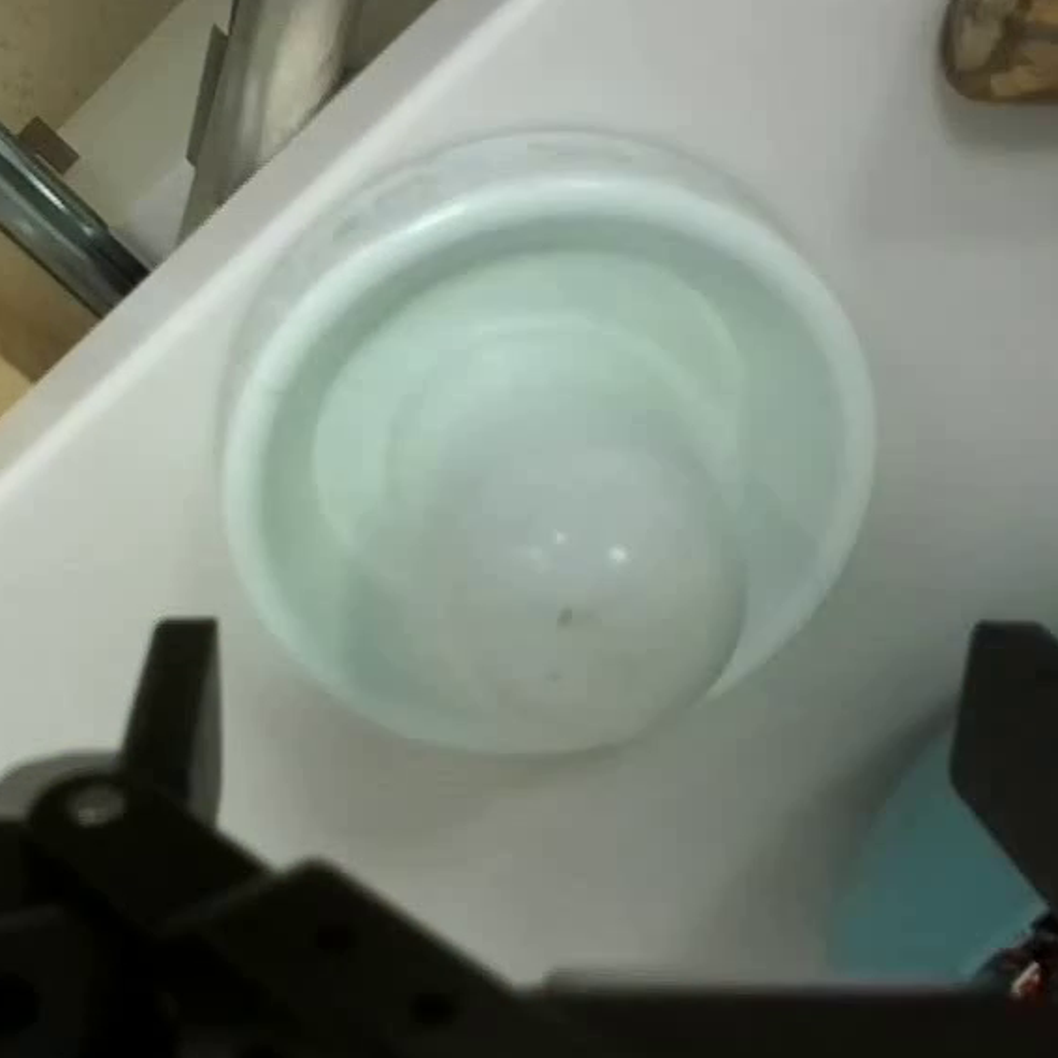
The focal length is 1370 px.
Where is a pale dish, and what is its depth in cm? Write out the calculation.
Pixel: (346, 494)
Opposite edges: (266, 627), (807, 267)
Apparent size = √((807 - 266)² + (627 - 267)²) = 650 px
Physical size ≈ 10.4 cm
Depth = focal length × physical size / apparent size = 1370 × 10.4 / 650 = 21.9 cm
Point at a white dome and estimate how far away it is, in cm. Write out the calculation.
Pixel: (578, 589)
Opposite edges: (495, 414), (637, 731)
Apparent size = √((637 - 495)² + (731 - 414)²) = 347 px
Physical size ≈ 5.0 cm
Depth = focal length × physical size / apparent size = 1370 × 5.0 / 347 = 19.7 cm
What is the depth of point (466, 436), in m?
0.206
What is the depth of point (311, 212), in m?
0.214
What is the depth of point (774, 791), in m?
0.278
